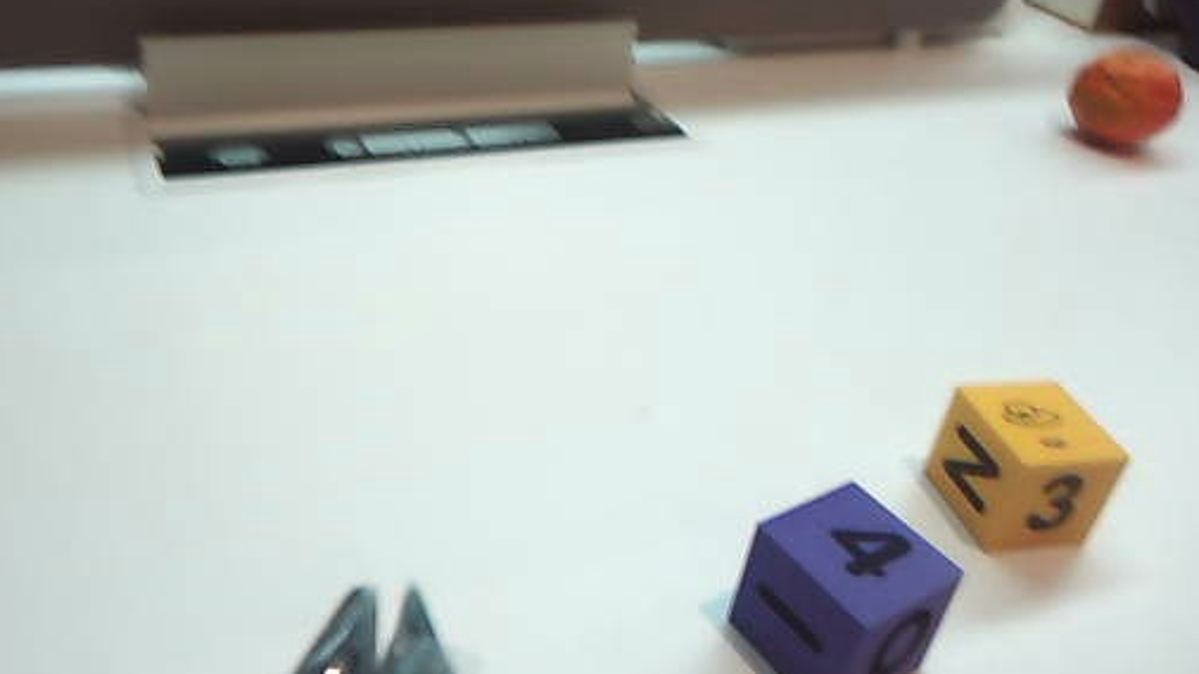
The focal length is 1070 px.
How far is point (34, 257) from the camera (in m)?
0.569
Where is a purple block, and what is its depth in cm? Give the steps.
Location: (841, 594)
Opposite edges: (774, 517), (911, 668)
Size in pixels = √((911 − 774)² + (668 − 517)²) = 204 px
Actual size ≈ 7.1 cm
Distance = focal length × actual size / size in pixels = 1070 × 7.1 / 204 = 37.2 cm
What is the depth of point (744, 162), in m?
0.762
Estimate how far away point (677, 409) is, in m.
0.513
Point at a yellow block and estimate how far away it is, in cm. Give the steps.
Location: (1026, 468)
Opposite edges: (962, 521), (1079, 404)
Size in pixels = √((1079 − 962)² + (521 − 404)²) = 165 px
Actual size ≈ 7.1 cm
Distance = focal length × actual size / size in pixels = 1070 × 7.1 / 165 = 46.0 cm
